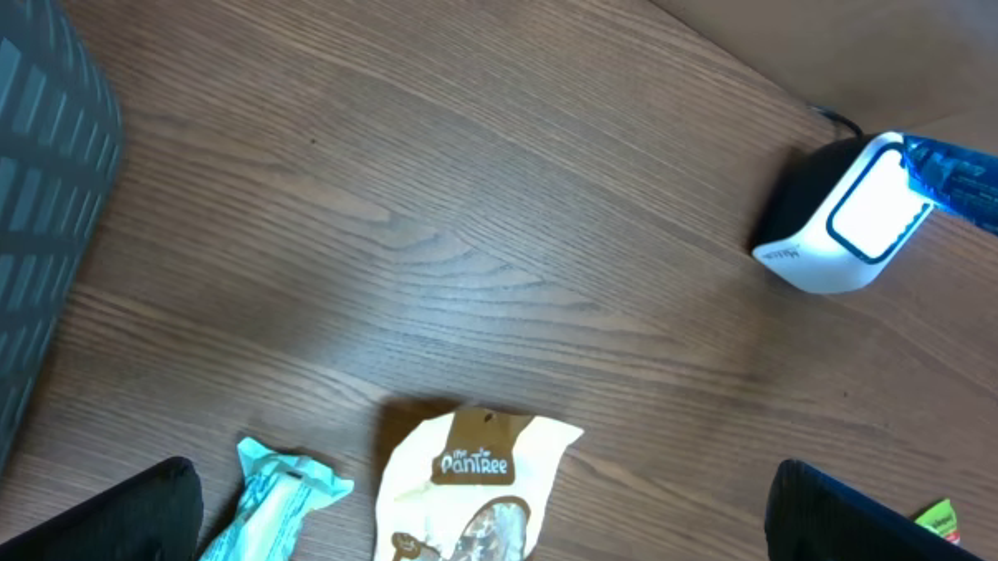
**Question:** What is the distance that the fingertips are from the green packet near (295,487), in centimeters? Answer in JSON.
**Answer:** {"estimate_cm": 28.7}

